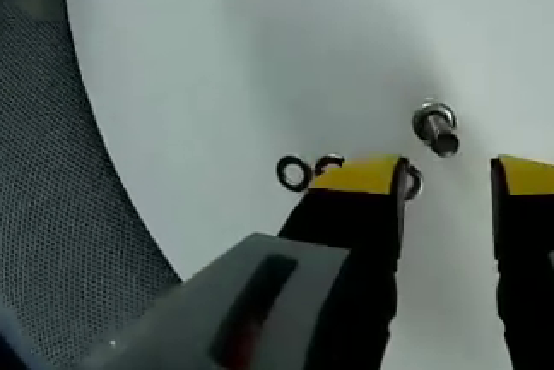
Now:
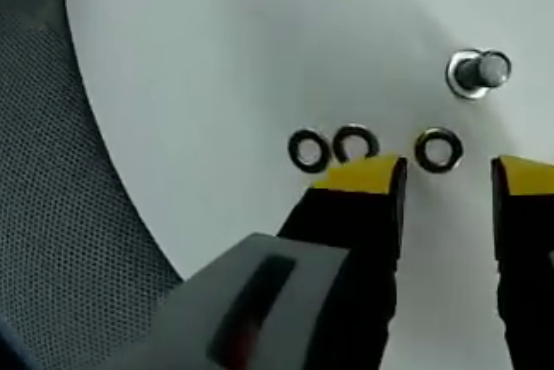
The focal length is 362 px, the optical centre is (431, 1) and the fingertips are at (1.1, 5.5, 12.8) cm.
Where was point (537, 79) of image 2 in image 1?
[521, 106]
